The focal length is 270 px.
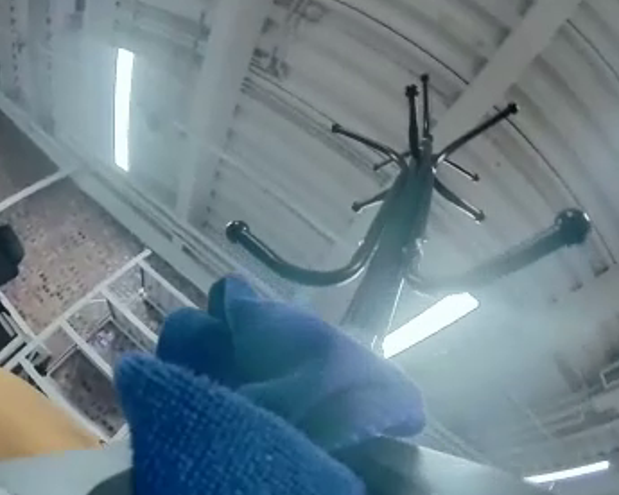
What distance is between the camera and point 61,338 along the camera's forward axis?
1.83m

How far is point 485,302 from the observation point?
2.21 meters

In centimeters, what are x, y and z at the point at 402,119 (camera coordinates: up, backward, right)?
(89.6, -182.7, 65.5)

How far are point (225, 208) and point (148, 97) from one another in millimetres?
1513

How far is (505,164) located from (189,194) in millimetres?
2656

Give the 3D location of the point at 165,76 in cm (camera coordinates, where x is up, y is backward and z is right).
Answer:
(174.7, -228.0, -134.4)

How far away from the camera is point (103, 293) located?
179.0 cm

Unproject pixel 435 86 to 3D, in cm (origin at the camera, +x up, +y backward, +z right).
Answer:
(105.7, -163.6, 83.1)

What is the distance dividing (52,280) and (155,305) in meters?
1.18

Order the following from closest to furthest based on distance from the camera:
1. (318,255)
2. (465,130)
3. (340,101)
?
(465,130) < (340,101) < (318,255)

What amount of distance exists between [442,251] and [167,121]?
2933mm

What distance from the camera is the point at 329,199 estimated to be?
2.38 metres

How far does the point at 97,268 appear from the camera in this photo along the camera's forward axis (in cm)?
243.2

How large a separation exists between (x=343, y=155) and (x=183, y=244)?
2.08 metres

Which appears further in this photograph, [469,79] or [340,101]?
[340,101]

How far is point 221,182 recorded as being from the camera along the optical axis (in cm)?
276.5

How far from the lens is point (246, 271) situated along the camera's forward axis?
2742mm

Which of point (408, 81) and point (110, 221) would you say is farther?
point (110, 221)

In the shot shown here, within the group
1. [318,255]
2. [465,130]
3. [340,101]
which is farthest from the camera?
[318,255]

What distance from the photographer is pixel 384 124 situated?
6.219 feet

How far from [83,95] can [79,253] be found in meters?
2.11

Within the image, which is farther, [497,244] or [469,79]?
[497,244]

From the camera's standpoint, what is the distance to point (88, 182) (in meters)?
2.99
